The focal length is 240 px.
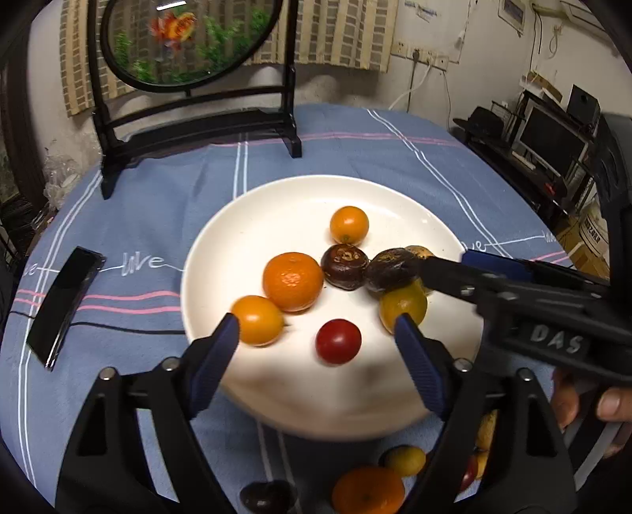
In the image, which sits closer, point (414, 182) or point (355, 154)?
point (414, 182)

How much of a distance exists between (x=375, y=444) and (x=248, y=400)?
95 millimetres

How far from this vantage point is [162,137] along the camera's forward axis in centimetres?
32.7

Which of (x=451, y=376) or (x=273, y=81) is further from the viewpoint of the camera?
(x=273, y=81)

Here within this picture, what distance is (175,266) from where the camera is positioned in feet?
0.680

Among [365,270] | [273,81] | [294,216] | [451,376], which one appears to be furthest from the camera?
[273,81]

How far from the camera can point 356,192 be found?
268mm

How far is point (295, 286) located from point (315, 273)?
0.019 metres

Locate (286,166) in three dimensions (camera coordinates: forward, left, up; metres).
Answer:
(0.353, 0.044, 0.128)

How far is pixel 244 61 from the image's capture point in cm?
28.8

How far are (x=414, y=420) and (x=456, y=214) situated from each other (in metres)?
0.269

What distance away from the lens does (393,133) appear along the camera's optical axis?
1.451 ft

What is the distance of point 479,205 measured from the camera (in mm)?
312

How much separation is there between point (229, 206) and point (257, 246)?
1.89 inches

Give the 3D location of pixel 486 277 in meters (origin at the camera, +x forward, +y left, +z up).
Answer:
(0.095, -0.081, -0.013)

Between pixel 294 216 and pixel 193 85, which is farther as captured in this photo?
pixel 193 85

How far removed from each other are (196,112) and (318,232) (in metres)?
0.969

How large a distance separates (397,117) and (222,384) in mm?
630

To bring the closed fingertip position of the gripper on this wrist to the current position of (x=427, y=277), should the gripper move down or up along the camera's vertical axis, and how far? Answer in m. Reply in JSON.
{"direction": "up", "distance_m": 0.020}

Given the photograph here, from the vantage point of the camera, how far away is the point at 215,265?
198 millimetres

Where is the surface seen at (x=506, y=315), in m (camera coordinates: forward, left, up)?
(0.068, -0.072, -0.024)

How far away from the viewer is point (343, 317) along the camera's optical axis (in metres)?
0.190

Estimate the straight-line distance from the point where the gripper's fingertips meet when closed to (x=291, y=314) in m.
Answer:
0.063

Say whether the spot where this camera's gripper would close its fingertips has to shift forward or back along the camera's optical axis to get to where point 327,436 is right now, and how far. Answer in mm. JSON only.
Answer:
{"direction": "back", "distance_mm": 23}

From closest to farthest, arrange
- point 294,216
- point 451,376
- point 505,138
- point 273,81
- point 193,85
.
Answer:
point 451,376 → point 294,216 → point 193,85 → point 273,81 → point 505,138

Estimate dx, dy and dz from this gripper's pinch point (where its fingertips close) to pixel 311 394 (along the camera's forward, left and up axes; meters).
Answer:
(0.016, 0.003, -0.064)

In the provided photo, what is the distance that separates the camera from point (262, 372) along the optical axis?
0.502ft
